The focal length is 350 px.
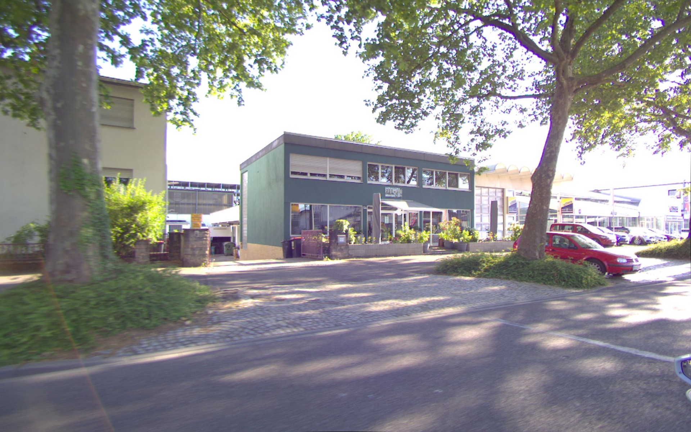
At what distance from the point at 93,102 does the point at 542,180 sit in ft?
39.0

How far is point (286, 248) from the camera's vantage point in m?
19.1

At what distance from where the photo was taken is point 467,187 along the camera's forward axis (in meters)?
27.7

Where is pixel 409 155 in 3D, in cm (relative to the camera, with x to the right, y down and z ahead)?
(429, -422, 2481)

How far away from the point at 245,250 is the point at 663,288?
24276 millimetres

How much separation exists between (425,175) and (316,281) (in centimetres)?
2424

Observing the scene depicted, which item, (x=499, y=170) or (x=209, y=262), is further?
(x=499, y=170)

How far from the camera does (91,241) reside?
5.86 metres

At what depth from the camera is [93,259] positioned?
5.82 m

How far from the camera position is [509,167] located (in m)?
28.3

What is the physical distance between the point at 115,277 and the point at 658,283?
44.4 ft

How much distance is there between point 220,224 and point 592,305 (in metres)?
42.6

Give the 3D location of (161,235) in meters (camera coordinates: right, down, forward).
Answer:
(-9.09, 0.77, 17.26)

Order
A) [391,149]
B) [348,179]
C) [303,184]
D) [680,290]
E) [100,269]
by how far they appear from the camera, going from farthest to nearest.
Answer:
1. [391,149]
2. [348,179]
3. [303,184]
4. [680,290]
5. [100,269]

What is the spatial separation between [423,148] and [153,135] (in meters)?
16.9

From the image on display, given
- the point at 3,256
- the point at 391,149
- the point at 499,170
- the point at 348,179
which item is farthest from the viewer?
the point at 499,170

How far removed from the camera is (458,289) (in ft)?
28.2

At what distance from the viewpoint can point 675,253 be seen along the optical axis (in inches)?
733

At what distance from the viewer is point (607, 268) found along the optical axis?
451 inches

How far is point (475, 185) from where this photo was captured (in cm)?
2846

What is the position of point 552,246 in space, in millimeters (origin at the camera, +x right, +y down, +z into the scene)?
(7471, 970, 12922)

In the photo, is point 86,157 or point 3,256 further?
point 3,256

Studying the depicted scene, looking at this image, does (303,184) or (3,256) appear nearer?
(3,256)
